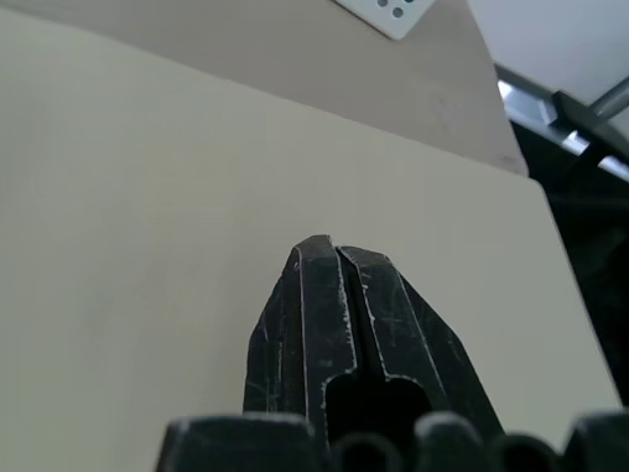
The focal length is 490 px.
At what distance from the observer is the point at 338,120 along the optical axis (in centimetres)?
23.2

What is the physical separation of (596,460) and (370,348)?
0.027 m

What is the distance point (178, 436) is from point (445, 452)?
30mm

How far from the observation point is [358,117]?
0.799ft

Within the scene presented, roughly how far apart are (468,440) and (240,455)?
26 mm

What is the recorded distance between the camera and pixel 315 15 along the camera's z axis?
273mm

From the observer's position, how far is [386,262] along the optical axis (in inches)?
3.17

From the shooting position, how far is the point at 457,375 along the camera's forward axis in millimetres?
65

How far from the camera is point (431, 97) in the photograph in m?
0.293

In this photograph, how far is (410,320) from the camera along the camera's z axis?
0.070 m

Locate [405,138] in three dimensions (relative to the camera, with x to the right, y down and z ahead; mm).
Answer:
(47, -50, 252)

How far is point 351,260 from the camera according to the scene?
0.081 metres

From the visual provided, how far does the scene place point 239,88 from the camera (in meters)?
0.210

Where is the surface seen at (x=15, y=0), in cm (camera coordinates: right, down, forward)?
(-11.0, -8.7, 17.6)

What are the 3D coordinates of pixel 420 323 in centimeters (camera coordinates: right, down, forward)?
(1.5, 1.3, 7.0)
